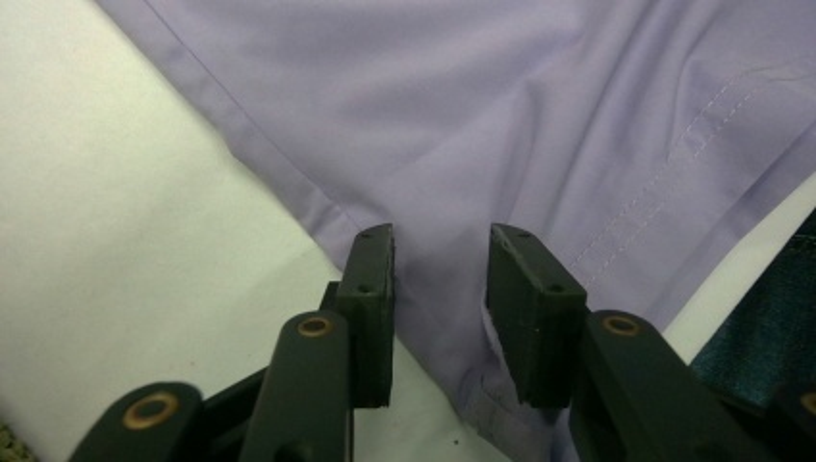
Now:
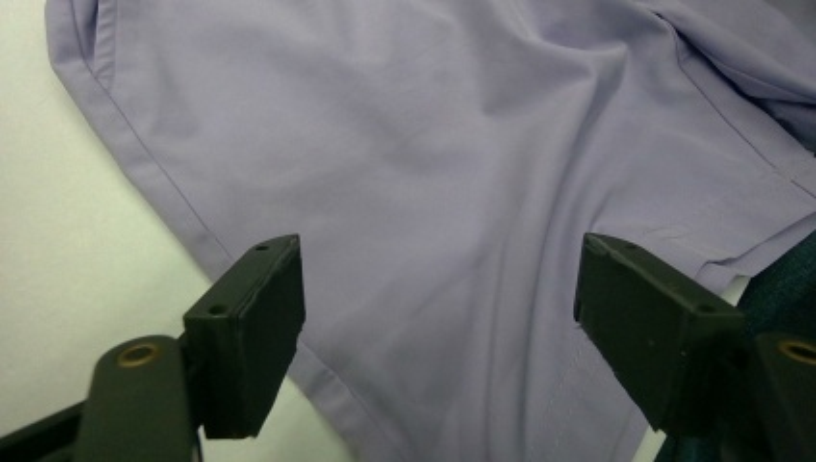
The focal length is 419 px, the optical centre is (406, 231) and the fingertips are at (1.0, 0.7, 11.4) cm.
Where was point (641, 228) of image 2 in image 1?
[744, 65]
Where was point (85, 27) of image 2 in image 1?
out of view
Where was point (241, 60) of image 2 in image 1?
out of view
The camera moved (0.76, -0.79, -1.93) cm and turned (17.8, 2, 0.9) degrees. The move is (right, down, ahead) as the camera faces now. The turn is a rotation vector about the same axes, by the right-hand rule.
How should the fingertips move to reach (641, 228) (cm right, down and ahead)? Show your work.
Match in image 1: (744, 65)
Lens distortion: small
Corrected for the turn = (744, 65) rotated by (-17.8, -2, -0.9) degrees = (697, 201)
Shift in x = 697 - 641 = 56 px
Pixels from centre = 697 - 406 = 291 px
Depth = (focal length · move right - pixels from centre · move ahead) / shift = (419 · 0.76 - 291 · (-1.93)) / 56 = (318.44 - (-561.63)) / 56 = 880.07 / 56 = 15.7 cm
Right of the camera = (x - centre x) · depth / focal length = (641 - 406) · 15.7 / 419 = 8.8 cm
Down from the camera = (y - centre y) · depth / focal length = (228 - 231) · 15.7 / 419 = -0.1 cm
From the fingertips = (right, down, depth) - fingertips = (8.8, -0.1, 15.7) - (1.0, 0.7, 11.4) = (7.8, -0.8, 4.3) cm
Between the fingers? no
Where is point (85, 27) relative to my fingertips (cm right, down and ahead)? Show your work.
Match in image 1: out of view, so can't triangulate
Depth by eye ≈ 18.5 cm
Right of the camera ≈ -14.3 cm
Down from the camera ≈ -9.1 cm
From the fingertips = (right, down, depth) - fingertips = (-14.3, -9.1, 18.5) - (1.0, 0.7, 11.4) = (-15.3, -9.8, 7.1) cm
Between the fingers? no
